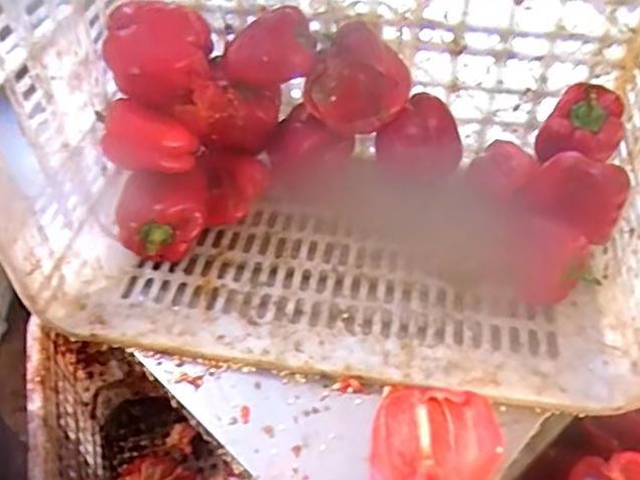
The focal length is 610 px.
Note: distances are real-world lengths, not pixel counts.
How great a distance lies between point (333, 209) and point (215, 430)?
24.5 cm

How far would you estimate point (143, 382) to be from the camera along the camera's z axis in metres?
0.83

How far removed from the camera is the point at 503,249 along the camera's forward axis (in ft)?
1.78

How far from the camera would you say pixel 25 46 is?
42.9cm

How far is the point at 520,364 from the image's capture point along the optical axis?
20.15 inches

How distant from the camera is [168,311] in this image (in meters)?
0.54

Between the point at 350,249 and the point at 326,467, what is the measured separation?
0.21 meters

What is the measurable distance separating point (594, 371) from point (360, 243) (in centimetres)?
23.6

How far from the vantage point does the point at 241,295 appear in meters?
0.56

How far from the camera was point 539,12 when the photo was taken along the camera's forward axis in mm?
530

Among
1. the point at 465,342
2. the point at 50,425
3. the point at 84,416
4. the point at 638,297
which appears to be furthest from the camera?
the point at 84,416

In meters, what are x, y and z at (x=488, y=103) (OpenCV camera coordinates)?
(0.167, -0.135, 0.601)

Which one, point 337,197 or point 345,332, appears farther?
point 337,197

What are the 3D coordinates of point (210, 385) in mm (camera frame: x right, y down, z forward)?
(-93, 123, 510)

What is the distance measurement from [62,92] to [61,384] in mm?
357

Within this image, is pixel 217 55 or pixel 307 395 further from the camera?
pixel 217 55

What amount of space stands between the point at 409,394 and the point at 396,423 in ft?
0.09

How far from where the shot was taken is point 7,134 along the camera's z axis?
0.42m

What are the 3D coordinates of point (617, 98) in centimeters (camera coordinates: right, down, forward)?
(26.5, -12.6, 54.0)

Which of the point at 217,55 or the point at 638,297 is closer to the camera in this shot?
the point at 638,297

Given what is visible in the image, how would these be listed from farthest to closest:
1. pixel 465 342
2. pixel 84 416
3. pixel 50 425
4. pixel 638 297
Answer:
pixel 84 416 > pixel 50 425 > pixel 465 342 > pixel 638 297

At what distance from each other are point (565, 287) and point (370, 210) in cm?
19.6

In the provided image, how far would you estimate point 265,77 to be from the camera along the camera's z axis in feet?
1.79
